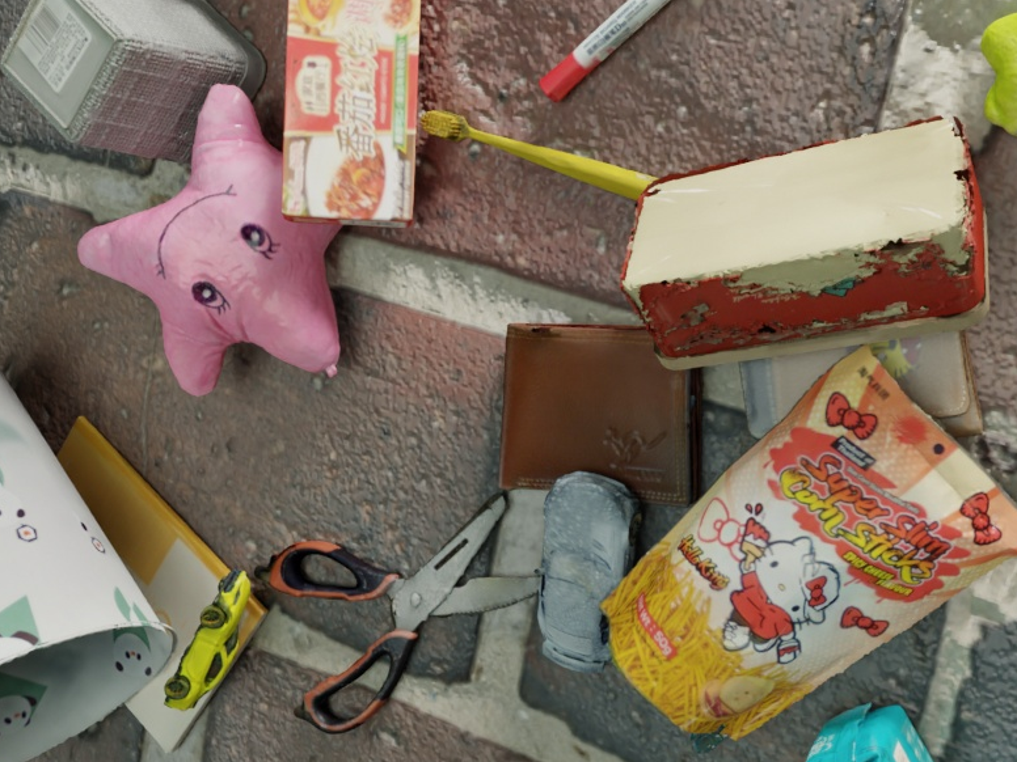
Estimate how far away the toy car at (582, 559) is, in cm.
68.1
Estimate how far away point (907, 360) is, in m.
0.604
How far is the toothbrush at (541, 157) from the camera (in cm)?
68.1
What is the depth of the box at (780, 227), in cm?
58.2
